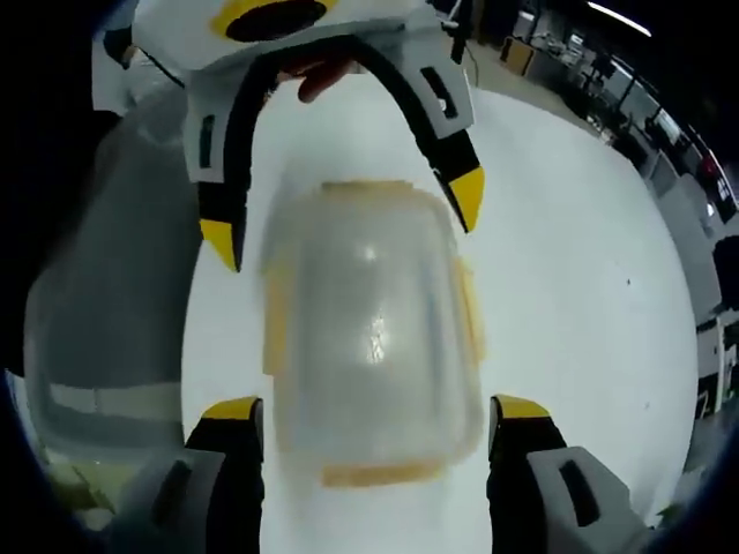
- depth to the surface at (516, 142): 31cm
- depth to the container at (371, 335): 20cm
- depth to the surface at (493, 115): 34cm
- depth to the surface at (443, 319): 20cm
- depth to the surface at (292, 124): 30cm
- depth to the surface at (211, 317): 19cm
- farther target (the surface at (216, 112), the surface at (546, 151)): the surface at (546, 151)
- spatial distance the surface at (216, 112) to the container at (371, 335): 18cm
